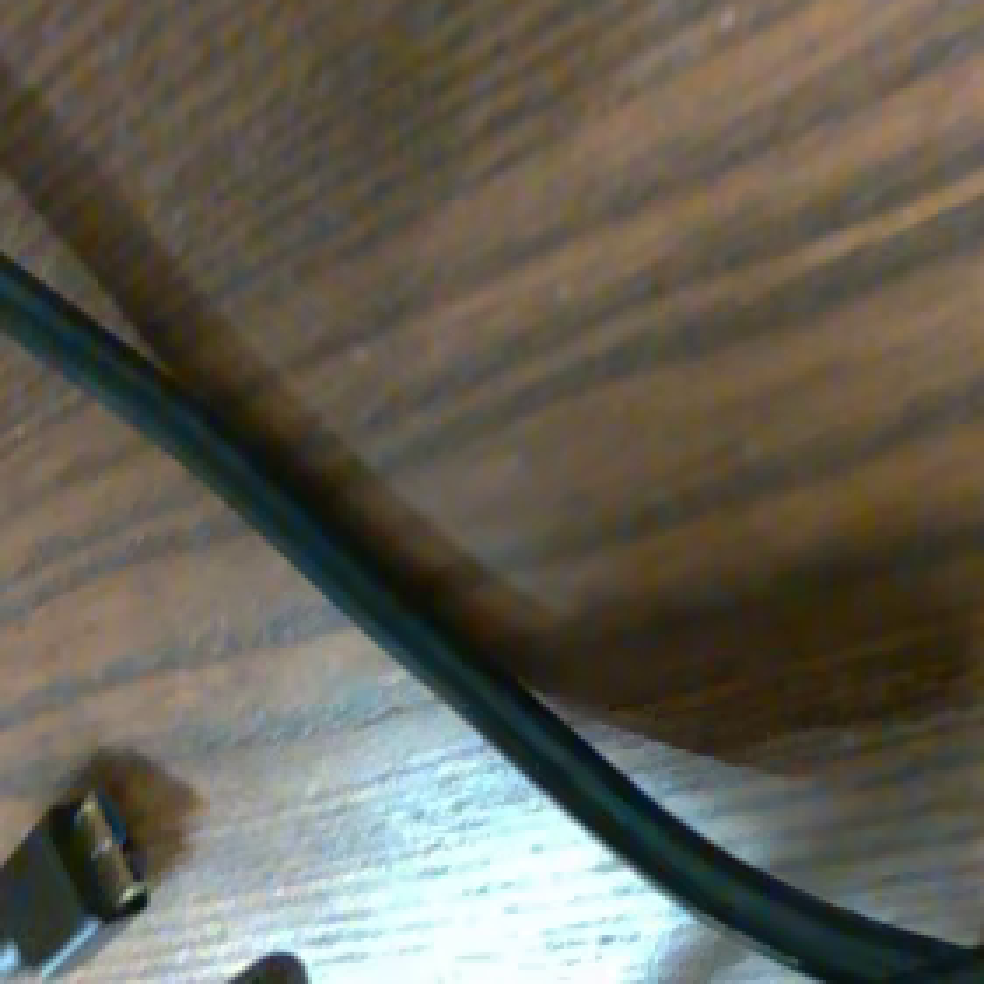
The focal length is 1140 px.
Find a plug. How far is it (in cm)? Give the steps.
Location: (71, 887)
Opposite edges: (35, 827), (98, 940)
Span in pixels = sqrt((98 - 35)**2 + (940 - 827)**2) = 129 px
Actual span ~ 1.5 cm
Depth = focal length * actual span / span in pixels = 1140 * 1.5 / 129 = 13.3 cm
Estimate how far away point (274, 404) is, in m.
0.100
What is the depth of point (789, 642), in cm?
8.9
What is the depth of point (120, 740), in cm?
12.8
